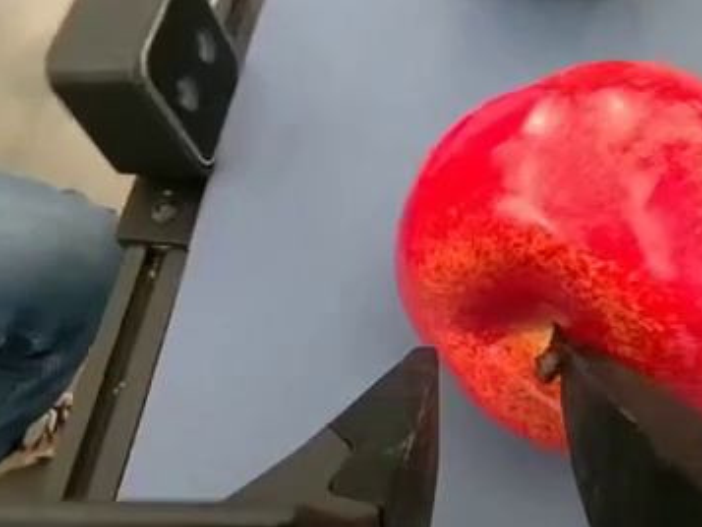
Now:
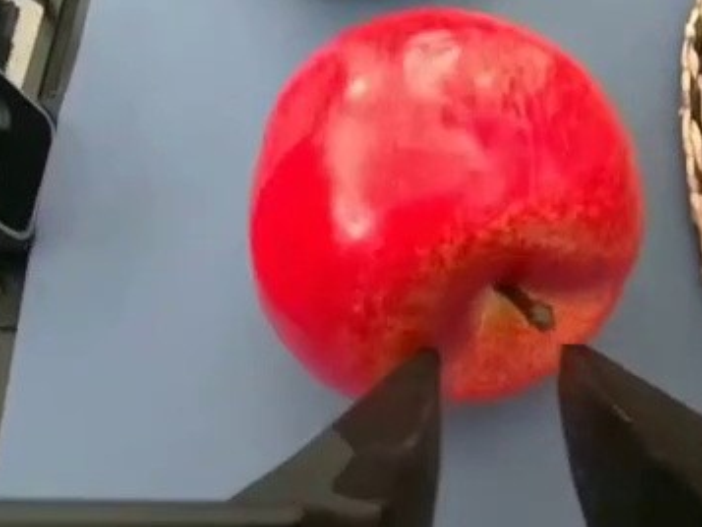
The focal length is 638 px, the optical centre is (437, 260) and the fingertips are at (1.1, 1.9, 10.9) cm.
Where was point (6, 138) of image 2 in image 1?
[208, 72]
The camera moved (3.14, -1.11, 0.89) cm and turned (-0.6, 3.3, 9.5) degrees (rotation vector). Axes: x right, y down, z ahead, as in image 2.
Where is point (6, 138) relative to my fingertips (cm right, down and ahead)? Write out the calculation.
Match in image 1: (208, 72)
Lens distortion: small
Without the rotation = (208, 72) rotated by (0.6, -3.3, -9.5) degrees = (135, 105)
Shift in x = 135 − 6 = 129 px
Pixels from centre = 135 − 437 = -302 px
Depth = (focal length × move right − pixels from centre × move ahead) ÷ shift = (638 × 3.14 − (-302) × 0.89) ÷ 129 = (2003.32 − (-268.78)) ÷ 129 = 2272.1 ÷ 129 = 17.6 cm
Right of the camera = (x − centre x) × depth ÷ focal length = (6 − 437) × 17.6 ÷ 638 = -11.9 cm
Down from the camera = (y − centre y) × depth ÷ focal length = (138 − 260) × 17.6 ÷ 638 = -3.4 cm
From the fingertips = (right, down, depth) − fingertips = (-11.9, -3.4, 17.6) − (1.1, 1.9, 10.9) = (-13.0, -5.3, 6.7) cm
Would closing now pinch that exact spot? no
